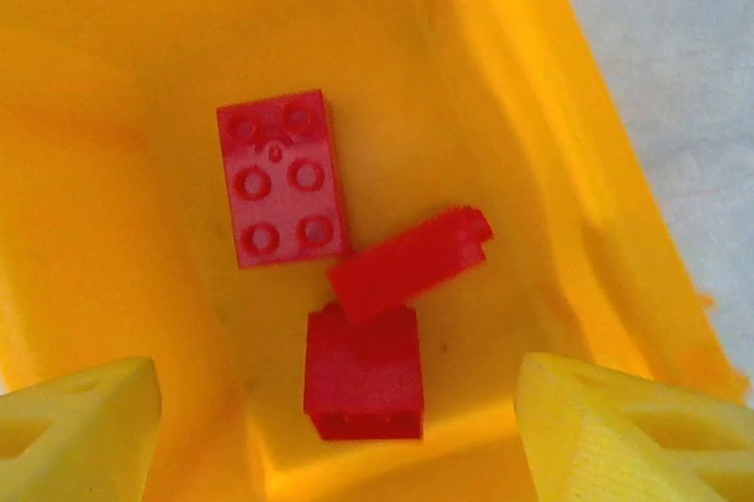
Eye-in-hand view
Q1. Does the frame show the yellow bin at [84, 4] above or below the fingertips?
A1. Above.

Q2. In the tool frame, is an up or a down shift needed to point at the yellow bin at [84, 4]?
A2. Up.

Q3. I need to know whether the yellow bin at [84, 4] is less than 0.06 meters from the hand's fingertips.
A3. No.

